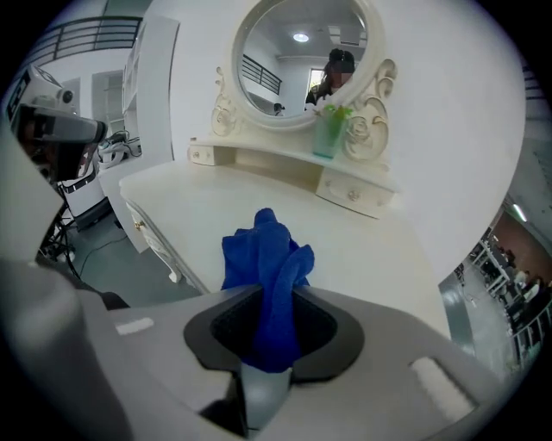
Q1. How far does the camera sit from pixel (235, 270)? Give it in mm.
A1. 122 mm

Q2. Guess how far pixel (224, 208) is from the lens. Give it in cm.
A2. 24.5 cm

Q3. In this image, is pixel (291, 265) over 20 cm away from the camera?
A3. no

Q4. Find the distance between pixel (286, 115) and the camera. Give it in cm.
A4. 33.9 cm

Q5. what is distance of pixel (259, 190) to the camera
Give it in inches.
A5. 12.5 in

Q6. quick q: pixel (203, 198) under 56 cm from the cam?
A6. yes

